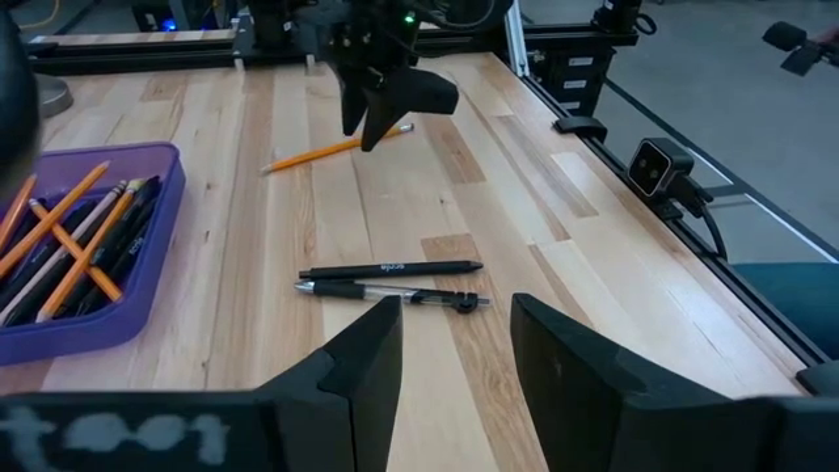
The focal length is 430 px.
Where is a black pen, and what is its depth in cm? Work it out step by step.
Position in the image: (464, 300)
Edges: (295, 286), (488, 304)
Size in the image = sqrt((488 - 295)**2 + (304 - 286)**2) = 194 px
Actual size ~ 14.7 cm
Depth = focal length * actual size / size in the image = 430 * 14.7 / 194 = 32.6 cm
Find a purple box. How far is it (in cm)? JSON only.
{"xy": [100, 329], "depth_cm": 26.6}
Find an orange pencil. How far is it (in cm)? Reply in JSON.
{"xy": [319, 151], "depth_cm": 46.7}
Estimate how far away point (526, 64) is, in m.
0.658
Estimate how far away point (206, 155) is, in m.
0.464
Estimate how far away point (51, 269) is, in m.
0.316
